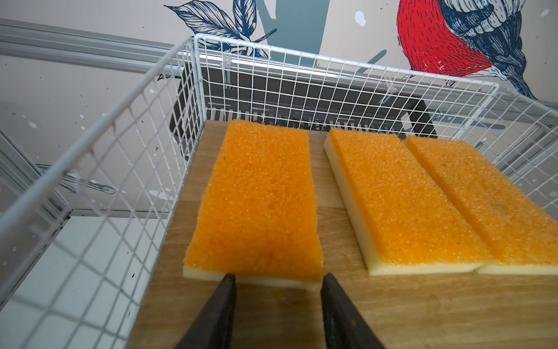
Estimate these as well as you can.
[request] What length does the orange rectangular sponge at pixel (254, 239) have, in cm? A rough figure will do. Just the number.
[reply] 11
[request] Is the width of the orange rectangular sponge at pixel (254, 239) above 10 cm?
[reply] no
[request] Where along the depth axis is the orange rectangular sponge at pixel (254, 239), counting from the camera, in cm? A rough figure will do. Just the number.
[reply] 10
[request] Distance between the orange rectangular sponge at pixel (254, 239) and the bottom board at pixel (446, 310) please
Give it in cm. A rough figure will do. Just the number.
[reply] 11
